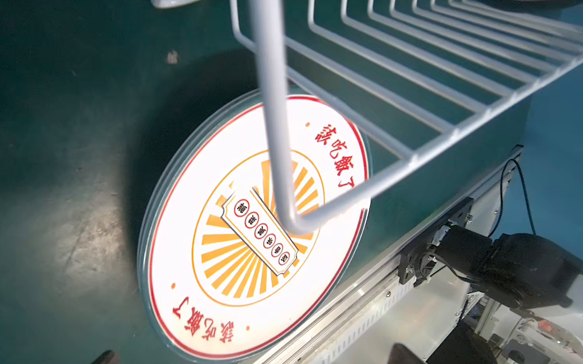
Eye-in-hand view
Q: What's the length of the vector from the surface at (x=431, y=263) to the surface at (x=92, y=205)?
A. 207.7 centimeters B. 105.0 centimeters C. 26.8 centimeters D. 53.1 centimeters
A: D
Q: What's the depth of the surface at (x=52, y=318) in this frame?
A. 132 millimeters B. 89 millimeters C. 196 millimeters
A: A
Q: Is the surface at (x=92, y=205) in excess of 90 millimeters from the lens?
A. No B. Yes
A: B
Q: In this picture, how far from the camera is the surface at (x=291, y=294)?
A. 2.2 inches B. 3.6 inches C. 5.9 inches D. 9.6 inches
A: D
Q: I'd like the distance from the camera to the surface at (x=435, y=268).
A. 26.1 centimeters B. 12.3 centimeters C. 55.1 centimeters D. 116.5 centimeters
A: C
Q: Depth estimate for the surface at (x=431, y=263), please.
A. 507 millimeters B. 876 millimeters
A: A
